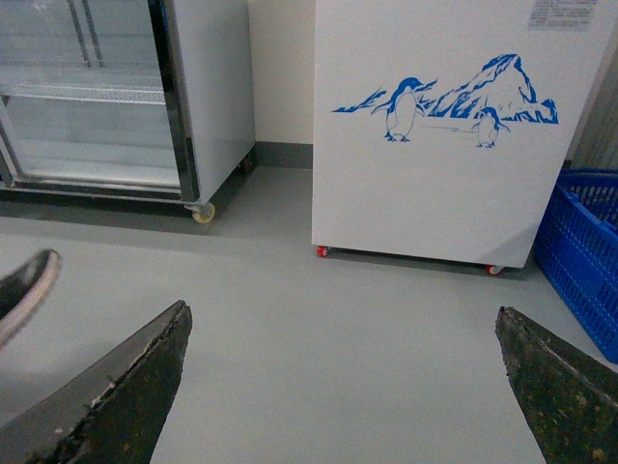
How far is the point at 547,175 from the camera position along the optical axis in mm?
758

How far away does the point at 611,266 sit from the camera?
70.8 cm

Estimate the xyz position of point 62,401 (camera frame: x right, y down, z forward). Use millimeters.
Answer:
(-42, 28, 65)

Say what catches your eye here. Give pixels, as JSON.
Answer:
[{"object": "glass door", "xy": [98, 97]}]

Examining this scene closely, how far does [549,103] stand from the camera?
0.69 meters

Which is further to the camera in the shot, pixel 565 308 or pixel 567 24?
pixel 565 308

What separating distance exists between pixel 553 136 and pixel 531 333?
781 mm

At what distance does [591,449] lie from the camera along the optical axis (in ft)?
0.23

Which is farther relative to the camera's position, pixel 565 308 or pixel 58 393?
pixel 565 308

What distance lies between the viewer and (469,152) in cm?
75.7

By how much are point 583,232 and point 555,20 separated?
405 millimetres

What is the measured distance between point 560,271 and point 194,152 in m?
0.89

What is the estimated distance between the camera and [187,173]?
3.198 feet

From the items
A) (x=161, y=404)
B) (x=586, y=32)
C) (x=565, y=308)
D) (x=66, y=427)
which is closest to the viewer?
(x=66, y=427)

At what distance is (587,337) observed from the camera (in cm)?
77.6

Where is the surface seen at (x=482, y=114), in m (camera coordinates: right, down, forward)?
(0.326, -0.229, 0.718)

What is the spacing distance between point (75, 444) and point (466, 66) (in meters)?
0.78

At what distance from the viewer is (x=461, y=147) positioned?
0.76 meters
